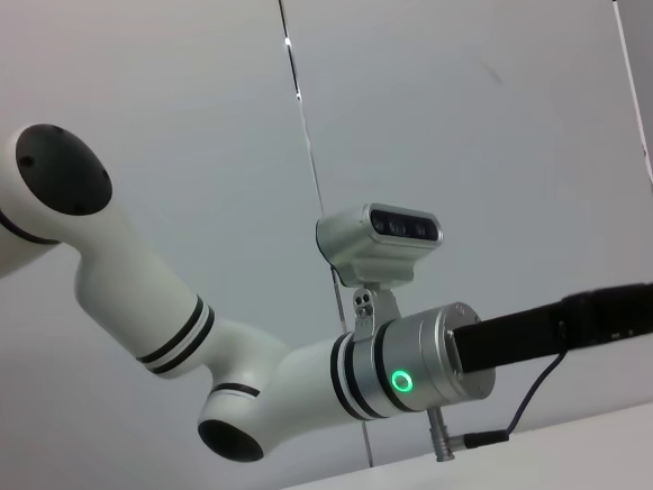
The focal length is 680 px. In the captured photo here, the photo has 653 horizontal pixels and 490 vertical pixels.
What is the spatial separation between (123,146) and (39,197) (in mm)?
411

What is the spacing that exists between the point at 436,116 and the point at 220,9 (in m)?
0.295

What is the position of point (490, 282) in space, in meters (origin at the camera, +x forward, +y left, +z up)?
(0.880, -0.212, -0.049)

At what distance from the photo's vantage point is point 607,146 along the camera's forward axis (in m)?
0.890

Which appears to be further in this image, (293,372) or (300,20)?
(300,20)

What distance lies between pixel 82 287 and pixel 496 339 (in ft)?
0.921

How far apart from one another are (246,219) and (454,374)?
0.455 meters

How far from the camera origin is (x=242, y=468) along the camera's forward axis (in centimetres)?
82.8

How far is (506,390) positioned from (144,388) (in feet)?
1.503

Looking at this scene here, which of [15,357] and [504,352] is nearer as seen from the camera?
[504,352]

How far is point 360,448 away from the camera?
852mm

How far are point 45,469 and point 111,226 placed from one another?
473mm

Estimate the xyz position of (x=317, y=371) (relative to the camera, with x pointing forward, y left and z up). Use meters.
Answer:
(0.492, 0.007, -0.092)

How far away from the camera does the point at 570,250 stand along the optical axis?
89.1cm

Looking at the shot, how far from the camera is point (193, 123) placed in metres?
0.828

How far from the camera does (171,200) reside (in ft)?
2.708

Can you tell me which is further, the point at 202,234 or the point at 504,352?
the point at 202,234

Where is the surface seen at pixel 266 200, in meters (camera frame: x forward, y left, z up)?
(0.839, 0.074, 0.055)

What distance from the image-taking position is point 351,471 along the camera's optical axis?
85.3cm

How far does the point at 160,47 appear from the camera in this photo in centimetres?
82.2

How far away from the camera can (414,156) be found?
86.3 cm
